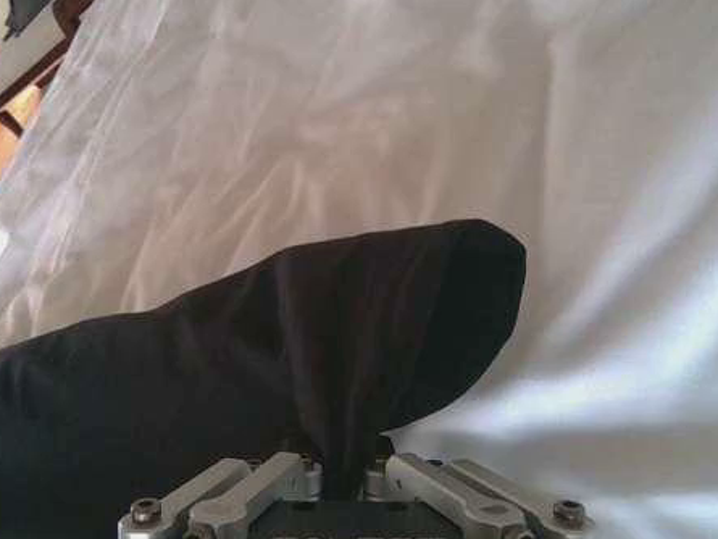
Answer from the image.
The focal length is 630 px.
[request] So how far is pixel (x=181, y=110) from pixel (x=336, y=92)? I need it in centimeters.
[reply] 17.5
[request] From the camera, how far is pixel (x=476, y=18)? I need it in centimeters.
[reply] 36.3
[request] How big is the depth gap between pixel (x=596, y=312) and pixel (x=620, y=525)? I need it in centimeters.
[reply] 3.8
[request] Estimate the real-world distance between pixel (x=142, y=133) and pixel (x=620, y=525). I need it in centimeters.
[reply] 48.7
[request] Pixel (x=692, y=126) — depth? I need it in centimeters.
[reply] 23.3
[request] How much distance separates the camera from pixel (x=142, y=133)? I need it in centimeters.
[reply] 54.2
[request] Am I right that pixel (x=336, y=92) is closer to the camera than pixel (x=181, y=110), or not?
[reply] Yep
